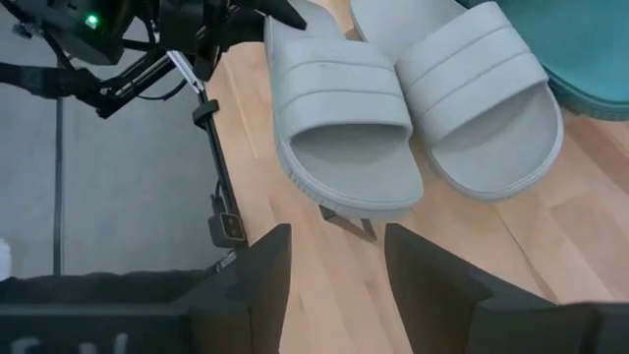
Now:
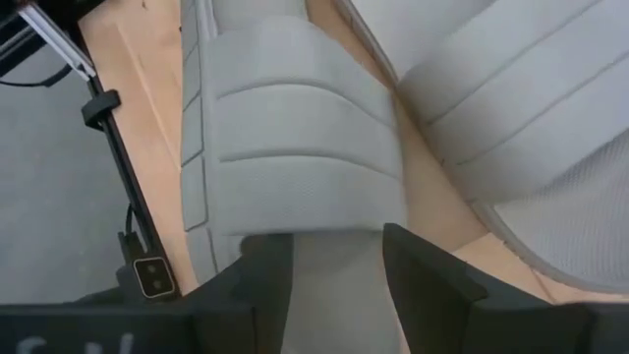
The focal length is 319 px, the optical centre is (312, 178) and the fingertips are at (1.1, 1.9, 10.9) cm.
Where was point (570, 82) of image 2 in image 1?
[470, 75]
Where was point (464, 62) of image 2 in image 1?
[416, 64]
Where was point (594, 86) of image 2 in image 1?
[485, 75]
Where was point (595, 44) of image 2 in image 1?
[488, 54]
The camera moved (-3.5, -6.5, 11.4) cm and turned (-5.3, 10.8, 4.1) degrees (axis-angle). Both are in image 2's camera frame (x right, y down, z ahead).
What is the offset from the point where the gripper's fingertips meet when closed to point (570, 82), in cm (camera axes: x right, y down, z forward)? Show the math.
Match in image 1: (470, 75)
Lens distortion: small
Without the rotation = (470, 75) rotated by (5.3, -10.8, -4.1) degrees = (397, 41)
Parallax in x = 397 - 570 = -173 px
Pixels from centre = 397 - 312 = 85 px
Depth = (focal length × move right - pixels from centre × move ahead) / parallax = (319 × (-3.5) - 85 × 11.4) / (-173) = (-1116.5 - 969) / (-173) = -2085.5 / (-173) = 12.1 cm
Right of the camera = (x - centre x) × depth / focal length = (570 - 312) × 12.1 / 319 = 9.8 cm
Down from the camera = (y - centre y) × depth / focal length = (82 - 178) × 12.1 / 319 = -3.6 cm
Offset = (right, down, depth) - fingertips = (9.8, -3.6, 12.1) - (1.1, 1.9, 10.9) = (8.7, -5.5, 1.2) cm
Is that point where the fingertips would close? no
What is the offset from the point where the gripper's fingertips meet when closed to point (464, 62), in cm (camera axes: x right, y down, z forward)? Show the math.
Match in image 1: (416, 64)
Lens distortion: small
Without the rotation = (416, 64) rotated by (5.3, -10.8, -4.1) degrees = (346, 30)
Parallax in x = 346 - 464 = -118 px
Pixels from centre = 346 - 312 = 34 px
Depth = (focal length × move right - pixels from centre × move ahead) / parallax = (319 × (-3.5) - 34 × 11.4) / (-118) = (-1116.5 - 387.6) / (-118) = -1504.1 / (-118) = 12.7 cm
Right of the camera = (x - centre x) × depth / focal length = (464 - 312) × 12.7 / 319 = 6.1 cm
Down from the camera = (y - centre y) × depth / focal length = (62 - 178) × 12.7 / 319 = -4.6 cm
Offset = (right, down, depth) - fingertips = (6.1, -4.6, 12.7) - (1.1, 1.9, 10.9) = (5.0, -6.5, 1.8) cm
Is that point where the fingertips would close? no
